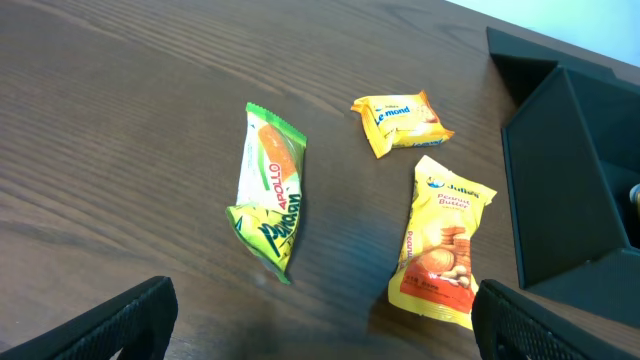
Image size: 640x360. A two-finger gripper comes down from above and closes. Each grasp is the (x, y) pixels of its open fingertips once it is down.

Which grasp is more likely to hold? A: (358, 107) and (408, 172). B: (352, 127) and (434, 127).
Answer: B

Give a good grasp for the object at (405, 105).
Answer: [[352, 99], [398, 162]]

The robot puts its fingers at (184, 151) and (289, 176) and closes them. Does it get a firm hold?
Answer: No

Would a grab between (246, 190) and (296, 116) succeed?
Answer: No

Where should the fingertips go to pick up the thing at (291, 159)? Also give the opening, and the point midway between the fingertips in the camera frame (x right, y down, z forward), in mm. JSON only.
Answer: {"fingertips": [[223, 182], [312, 196]], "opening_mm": 63, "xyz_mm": [-39, 7, 234]}

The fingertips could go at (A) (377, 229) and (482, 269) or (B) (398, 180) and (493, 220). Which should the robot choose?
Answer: A

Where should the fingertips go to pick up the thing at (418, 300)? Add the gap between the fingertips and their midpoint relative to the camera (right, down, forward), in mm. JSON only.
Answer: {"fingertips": [[384, 222], [476, 267]], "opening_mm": 72, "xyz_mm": [77, 47, 233]}

